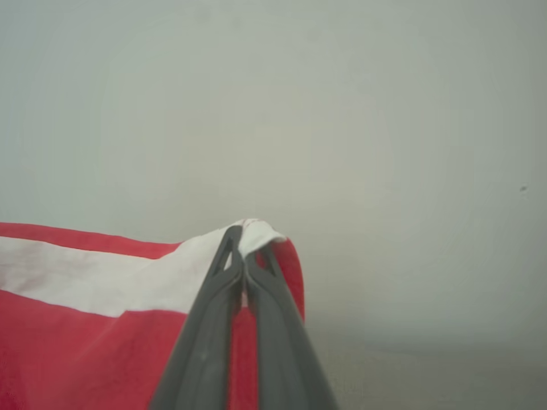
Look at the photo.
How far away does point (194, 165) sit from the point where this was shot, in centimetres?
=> 48.3
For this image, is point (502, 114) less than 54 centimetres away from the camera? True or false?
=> true
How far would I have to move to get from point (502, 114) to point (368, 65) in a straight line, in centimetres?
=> 17.7
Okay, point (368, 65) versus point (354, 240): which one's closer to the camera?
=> point (368, 65)
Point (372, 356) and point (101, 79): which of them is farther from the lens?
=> point (101, 79)
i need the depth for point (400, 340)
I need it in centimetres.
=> 52.6
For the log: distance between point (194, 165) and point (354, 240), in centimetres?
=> 30.1
